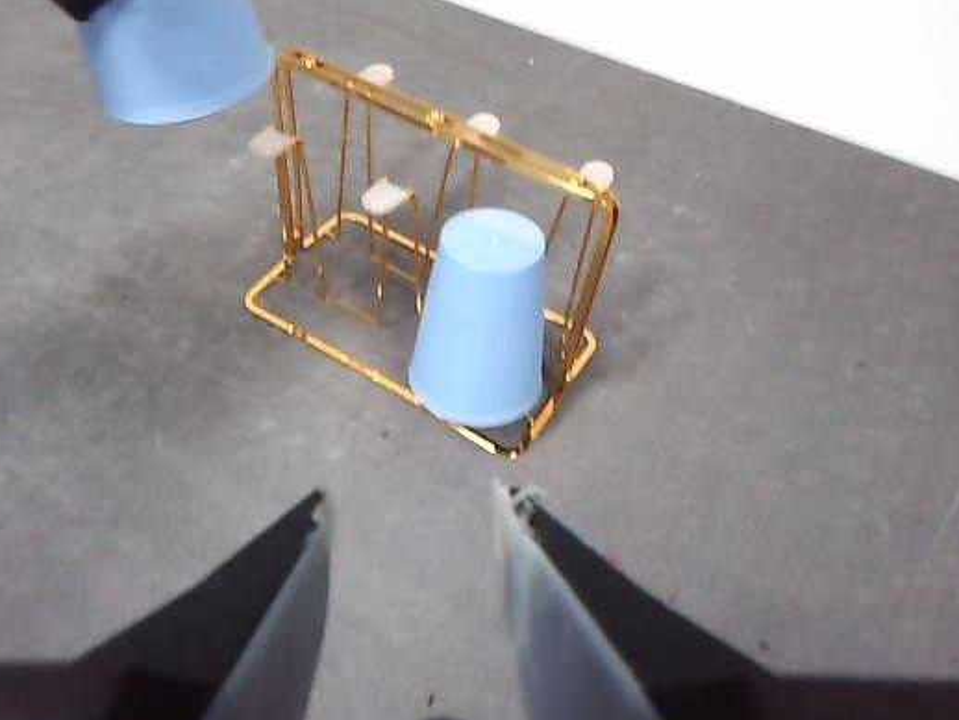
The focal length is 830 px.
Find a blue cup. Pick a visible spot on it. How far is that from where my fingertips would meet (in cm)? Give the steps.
Where the fingertips would meet: pixel (428, 509), depth ≈ 13.4 cm
Blue cup: pixel (474, 374), depth ≈ 46.4 cm
Forward = object depth − fingertip depth = 46.4 − 13.4 = 33.0 cm
Right of the fingertips ≈ 2.5 cm
Down from the fingertips ≈ -1.1 cm
Distance = √(forward² + right² + down²) = √(33.0² + 2.5² + (-1.1)²) = 33.1 cm
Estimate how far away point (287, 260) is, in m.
0.618
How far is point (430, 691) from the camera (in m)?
0.431
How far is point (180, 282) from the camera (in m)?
0.598
